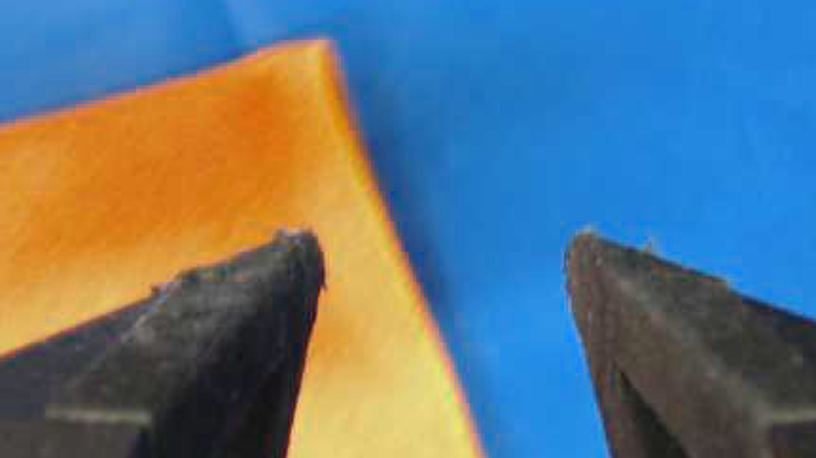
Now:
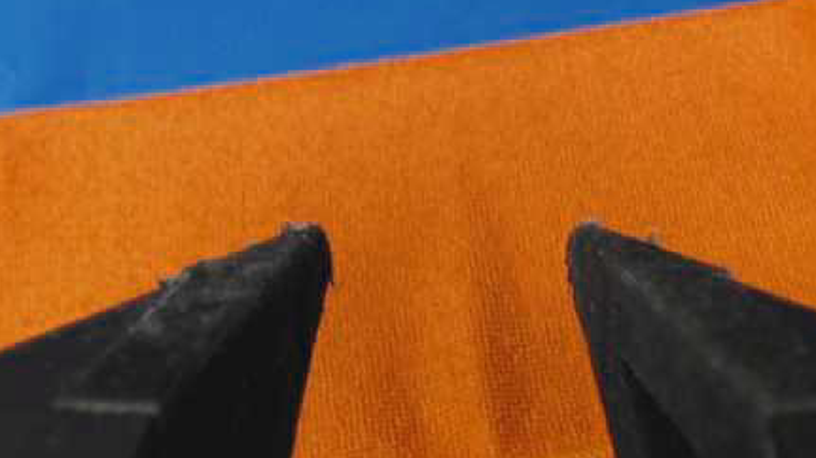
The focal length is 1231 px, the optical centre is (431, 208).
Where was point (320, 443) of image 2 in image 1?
out of view
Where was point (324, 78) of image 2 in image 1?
out of view
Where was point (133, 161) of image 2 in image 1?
out of view
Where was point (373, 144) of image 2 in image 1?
out of view
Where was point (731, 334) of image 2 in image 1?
on the gripper
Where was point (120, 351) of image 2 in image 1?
on the gripper
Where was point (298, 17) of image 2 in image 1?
out of view
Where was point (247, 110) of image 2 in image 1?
out of view
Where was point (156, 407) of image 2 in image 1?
on the gripper
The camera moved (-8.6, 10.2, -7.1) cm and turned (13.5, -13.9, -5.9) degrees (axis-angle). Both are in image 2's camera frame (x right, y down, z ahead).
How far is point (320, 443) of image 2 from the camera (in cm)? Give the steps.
Same point in image 1: out of view, so can't triangulate
Depth ≈ 31.6 cm
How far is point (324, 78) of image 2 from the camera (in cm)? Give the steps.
Same point in image 1: out of view, so can't triangulate
Depth ≈ 38.3 cm
